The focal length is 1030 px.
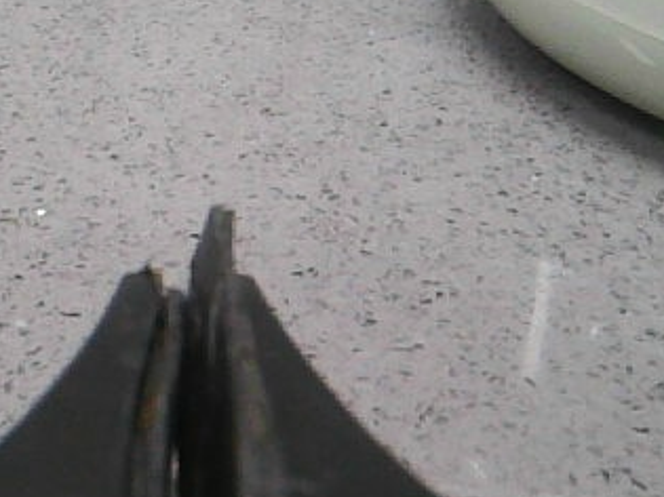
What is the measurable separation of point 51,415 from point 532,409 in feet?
0.470

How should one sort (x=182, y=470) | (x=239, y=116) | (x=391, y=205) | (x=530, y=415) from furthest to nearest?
1. (x=239, y=116)
2. (x=391, y=205)
3. (x=530, y=415)
4. (x=182, y=470)

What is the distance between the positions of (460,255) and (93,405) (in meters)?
0.171

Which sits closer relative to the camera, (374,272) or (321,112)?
(374,272)

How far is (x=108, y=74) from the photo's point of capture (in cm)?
29.8

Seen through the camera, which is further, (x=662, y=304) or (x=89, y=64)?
(x=89, y=64)

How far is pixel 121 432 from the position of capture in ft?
0.271

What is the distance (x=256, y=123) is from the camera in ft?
0.944

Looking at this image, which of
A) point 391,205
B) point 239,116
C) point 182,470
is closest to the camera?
point 182,470

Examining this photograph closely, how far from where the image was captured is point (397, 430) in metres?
0.203

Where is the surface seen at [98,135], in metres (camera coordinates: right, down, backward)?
(-0.062, -0.029, -0.269)

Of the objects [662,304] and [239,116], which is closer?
[662,304]

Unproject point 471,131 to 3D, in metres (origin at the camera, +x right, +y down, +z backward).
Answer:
(0.040, -0.034, -0.301)

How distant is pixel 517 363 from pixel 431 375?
0.020 m

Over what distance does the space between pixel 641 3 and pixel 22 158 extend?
16.5cm

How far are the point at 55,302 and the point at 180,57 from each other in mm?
121

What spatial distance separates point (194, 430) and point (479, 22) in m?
0.281

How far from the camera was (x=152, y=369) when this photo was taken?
0.103m

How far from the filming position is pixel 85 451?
0.260 feet

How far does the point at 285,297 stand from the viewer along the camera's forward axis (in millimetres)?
228

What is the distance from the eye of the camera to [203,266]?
5.06 inches

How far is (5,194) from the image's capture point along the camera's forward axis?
24.3 centimetres

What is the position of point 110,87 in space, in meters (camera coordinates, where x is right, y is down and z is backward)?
(-0.064, -0.046, -0.292)
